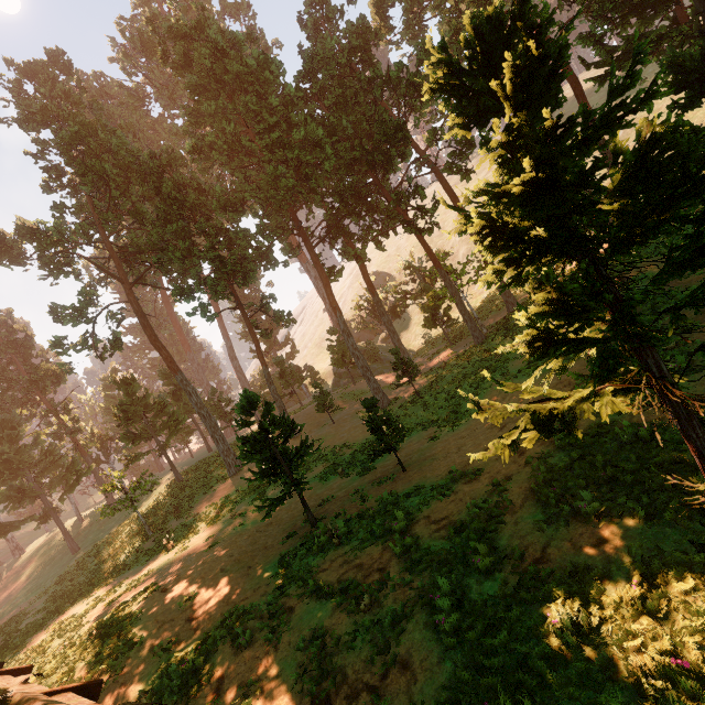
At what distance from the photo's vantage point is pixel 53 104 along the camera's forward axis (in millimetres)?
27328

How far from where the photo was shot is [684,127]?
189 inches

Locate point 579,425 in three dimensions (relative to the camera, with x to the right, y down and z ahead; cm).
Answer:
(689, 222, 1068)

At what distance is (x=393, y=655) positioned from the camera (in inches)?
276

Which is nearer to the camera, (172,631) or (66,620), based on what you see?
(172,631)

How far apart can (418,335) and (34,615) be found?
39.7 meters

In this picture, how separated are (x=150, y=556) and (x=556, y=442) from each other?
24.1m

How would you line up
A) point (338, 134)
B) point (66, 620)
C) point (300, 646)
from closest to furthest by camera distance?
point (300, 646)
point (66, 620)
point (338, 134)

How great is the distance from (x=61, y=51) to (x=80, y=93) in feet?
12.4

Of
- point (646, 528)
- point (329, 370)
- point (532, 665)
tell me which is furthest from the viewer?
point (329, 370)

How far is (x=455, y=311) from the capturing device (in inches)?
1628

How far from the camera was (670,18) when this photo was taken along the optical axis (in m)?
22.9

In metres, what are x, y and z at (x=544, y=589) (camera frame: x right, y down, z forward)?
(3.50, 4.33, 6.43)

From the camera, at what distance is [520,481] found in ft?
32.1

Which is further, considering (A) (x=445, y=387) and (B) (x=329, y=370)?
(B) (x=329, y=370)

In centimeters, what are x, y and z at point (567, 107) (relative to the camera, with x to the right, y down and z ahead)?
(3721, -4235, 6091)

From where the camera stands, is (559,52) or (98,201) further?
(98,201)

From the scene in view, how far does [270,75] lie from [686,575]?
29.4m

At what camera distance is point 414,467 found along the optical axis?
50.5ft

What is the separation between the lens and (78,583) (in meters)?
24.8

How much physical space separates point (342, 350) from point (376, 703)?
93.6 ft

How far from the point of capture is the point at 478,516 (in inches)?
368

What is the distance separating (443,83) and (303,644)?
464 inches
